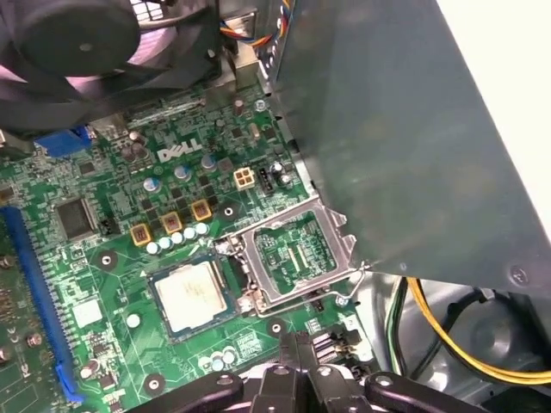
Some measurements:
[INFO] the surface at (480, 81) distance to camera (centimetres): 8
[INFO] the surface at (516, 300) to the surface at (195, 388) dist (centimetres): 23
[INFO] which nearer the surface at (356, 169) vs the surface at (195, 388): surface at (195, 388)
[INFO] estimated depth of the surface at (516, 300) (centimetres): 23
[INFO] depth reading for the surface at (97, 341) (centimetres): 19
